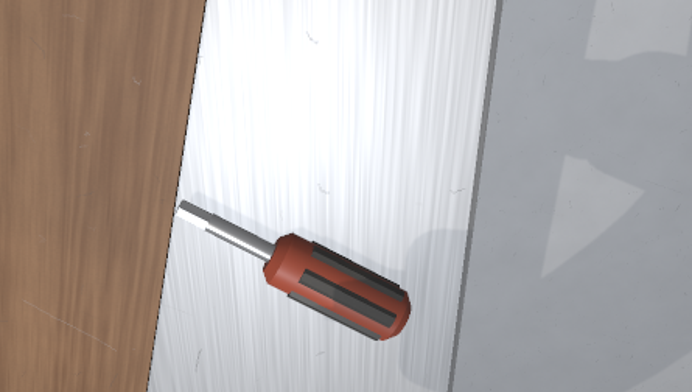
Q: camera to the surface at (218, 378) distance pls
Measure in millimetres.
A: 250 mm
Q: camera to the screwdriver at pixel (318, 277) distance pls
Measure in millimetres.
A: 204 mm
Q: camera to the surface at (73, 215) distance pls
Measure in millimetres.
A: 218 mm
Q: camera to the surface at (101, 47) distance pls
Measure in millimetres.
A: 192 mm
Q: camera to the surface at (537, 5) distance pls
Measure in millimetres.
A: 828 mm
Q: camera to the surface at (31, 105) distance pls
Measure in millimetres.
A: 201 mm
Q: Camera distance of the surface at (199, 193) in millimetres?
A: 214 mm
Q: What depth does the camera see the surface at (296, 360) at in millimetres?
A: 243 mm
